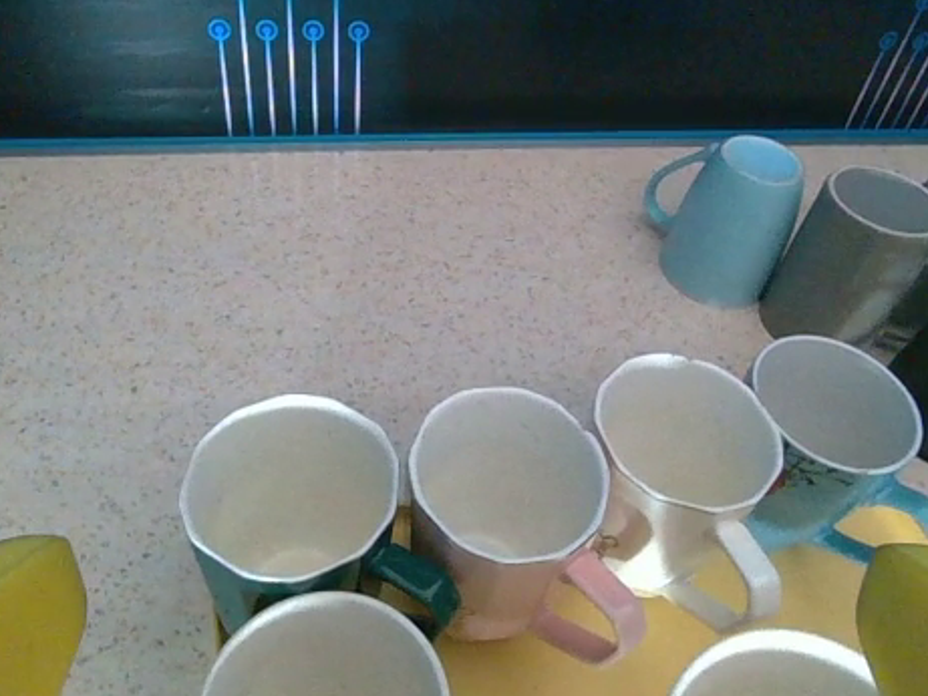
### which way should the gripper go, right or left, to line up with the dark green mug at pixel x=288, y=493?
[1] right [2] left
[2]

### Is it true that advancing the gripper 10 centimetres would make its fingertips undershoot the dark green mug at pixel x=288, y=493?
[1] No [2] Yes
[2]

